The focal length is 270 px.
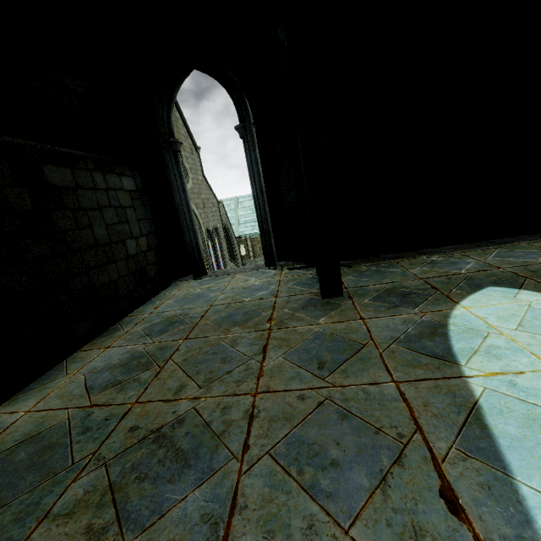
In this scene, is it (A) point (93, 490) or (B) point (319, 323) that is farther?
(B) point (319, 323)

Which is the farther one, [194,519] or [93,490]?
[93,490]

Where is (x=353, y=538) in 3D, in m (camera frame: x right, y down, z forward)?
(0.41, 1.30, 1.32)

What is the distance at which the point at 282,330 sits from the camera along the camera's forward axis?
11.5ft

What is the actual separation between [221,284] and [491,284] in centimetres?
488

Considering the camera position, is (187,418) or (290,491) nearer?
(290,491)

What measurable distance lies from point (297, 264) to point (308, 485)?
205 inches

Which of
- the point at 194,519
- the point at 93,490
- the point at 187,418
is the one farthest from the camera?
the point at 187,418

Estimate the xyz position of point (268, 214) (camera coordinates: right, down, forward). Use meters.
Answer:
(-0.05, -1.37, 6.61)

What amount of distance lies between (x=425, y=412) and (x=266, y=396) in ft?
4.05

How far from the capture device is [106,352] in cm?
378

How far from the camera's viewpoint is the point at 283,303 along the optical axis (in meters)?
4.41

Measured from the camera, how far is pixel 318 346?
3.02 m

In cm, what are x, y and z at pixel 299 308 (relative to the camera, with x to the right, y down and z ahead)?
(45, 57, 413)

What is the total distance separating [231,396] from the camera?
2.47 metres

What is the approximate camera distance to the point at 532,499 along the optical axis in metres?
1.34

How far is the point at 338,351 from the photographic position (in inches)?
112

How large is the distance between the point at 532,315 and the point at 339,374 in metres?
2.24

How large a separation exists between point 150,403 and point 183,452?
0.78 meters

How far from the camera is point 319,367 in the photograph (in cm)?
265

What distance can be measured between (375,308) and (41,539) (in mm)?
3629

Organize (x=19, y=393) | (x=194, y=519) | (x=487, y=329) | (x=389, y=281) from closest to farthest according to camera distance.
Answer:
(x=194, y=519) → (x=487, y=329) → (x=19, y=393) → (x=389, y=281)

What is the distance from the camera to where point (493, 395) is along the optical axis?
198 centimetres
